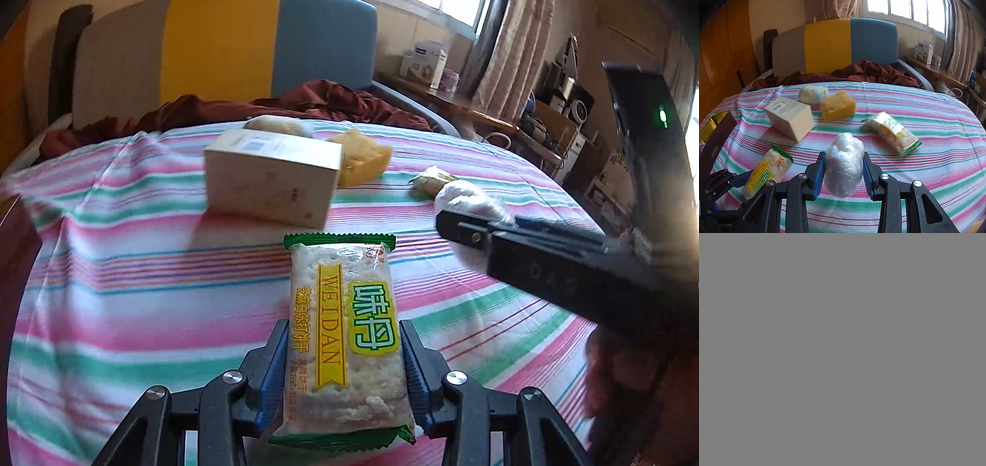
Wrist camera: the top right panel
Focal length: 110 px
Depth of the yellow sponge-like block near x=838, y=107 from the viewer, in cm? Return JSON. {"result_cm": 22.2}
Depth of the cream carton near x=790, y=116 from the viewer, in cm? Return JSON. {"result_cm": 16.9}
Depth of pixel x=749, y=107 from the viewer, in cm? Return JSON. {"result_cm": 30.2}
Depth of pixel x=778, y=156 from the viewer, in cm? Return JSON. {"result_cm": 13.2}
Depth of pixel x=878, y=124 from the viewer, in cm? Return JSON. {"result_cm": 19.1}
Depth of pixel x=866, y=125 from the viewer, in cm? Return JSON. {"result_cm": 21.8}
